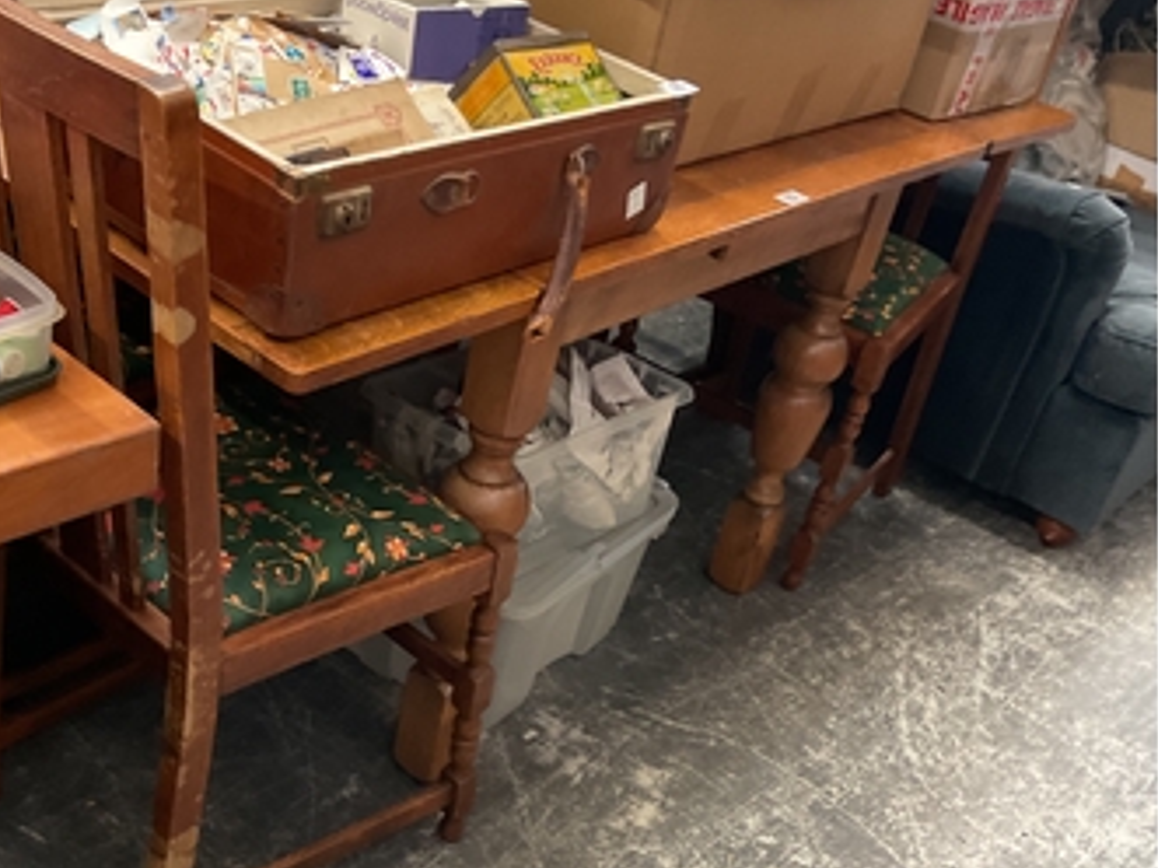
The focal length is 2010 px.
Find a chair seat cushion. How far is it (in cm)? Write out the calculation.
Location: (302, 516)
Edge pixels: (141, 512), (477, 530)
Apparent span = √((477 - 141)² + (530 - 512)²) = 336 px
Actual span ≈ 37.6 cm
Distance from the camera = focal length × actual span / apparent span = 2010 × 37.6 / 336 = 224.9 cm
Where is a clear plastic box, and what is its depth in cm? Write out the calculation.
Location: (554, 603)
Edge pixels: (386, 677), (676, 509)
Apparent span = √((676 - 386)² + (677 - 509)²) = 335 px
Actual span ≈ 45.9 cm
Distance from the camera = focal length × actual span / apparent span = 2010 × 45.9 / 335 = 275.4 cm
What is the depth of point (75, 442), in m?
1.831
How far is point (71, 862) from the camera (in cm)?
246.0
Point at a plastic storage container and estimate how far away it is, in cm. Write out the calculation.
Location: (551, 467)
Edge pixels: (372, 414), (659, 463)
Apparent span = √((659 - 372)² + (463 - 414)²) = 291 px
Actual span ≈ 38.4 cm
Distance from the camera = focal length × actual span / apparent span = 2010 × 38.4 / 291 = 265.2 cm
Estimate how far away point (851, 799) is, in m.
2.786
